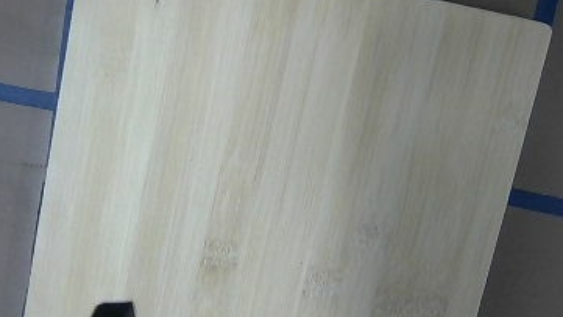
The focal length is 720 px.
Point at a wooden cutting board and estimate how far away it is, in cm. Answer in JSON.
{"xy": [284, 153], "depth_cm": 37.8}
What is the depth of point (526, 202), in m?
0.38
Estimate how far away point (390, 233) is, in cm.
38.0
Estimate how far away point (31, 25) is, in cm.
39.1
